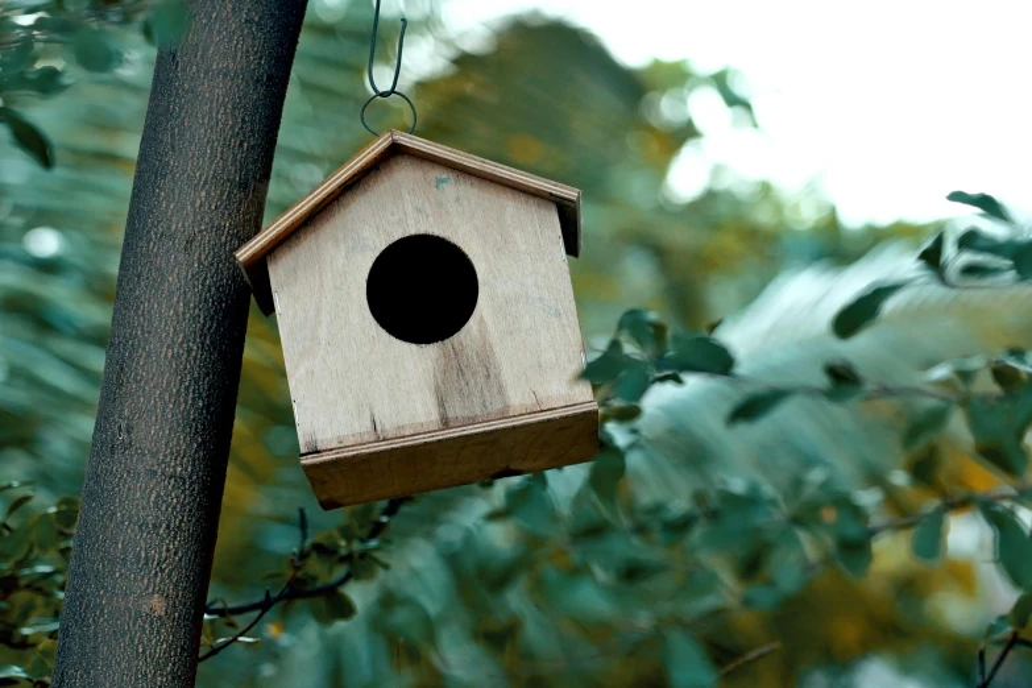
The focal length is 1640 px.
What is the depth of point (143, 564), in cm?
71.3
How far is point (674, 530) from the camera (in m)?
0.794
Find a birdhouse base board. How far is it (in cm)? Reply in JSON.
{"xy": [454, 458], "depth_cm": 78.6}
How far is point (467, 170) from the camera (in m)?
0.799
